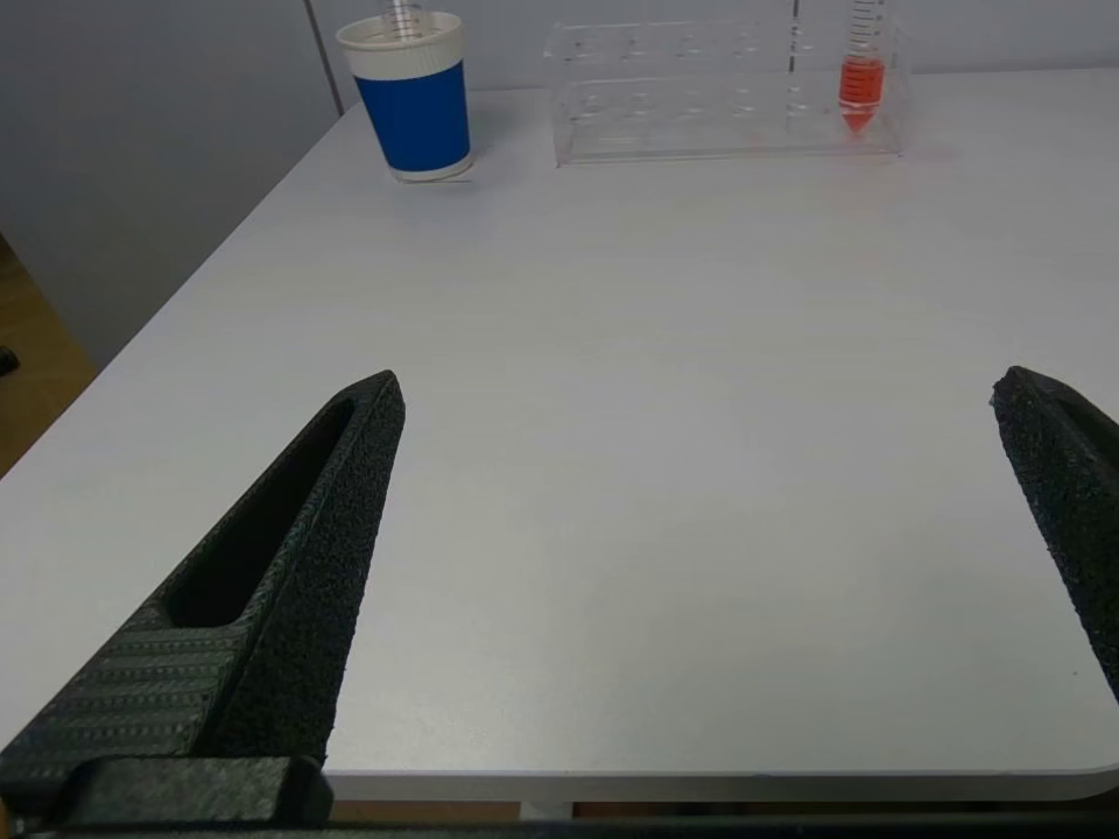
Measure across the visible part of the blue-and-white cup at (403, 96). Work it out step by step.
Actual size ≈ 6.9 cm
Opposite edges: (367, 111), (463, 72)
Size in pixels = √((463 − 367)² + (111 − 72)²) = 104 px
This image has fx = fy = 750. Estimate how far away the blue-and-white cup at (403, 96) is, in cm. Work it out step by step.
Depth = focal length × actual size / size in pixels = 750 × 6.9 / 104 = 49.8 cm
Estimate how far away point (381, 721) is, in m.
0.23
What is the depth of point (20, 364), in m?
1.92
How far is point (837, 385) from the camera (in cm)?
33.6
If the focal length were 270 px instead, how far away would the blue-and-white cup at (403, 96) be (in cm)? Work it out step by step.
Depth = focal length × actual size / size in pixels = 270 × 6.9 / 104 = 17.9 cm
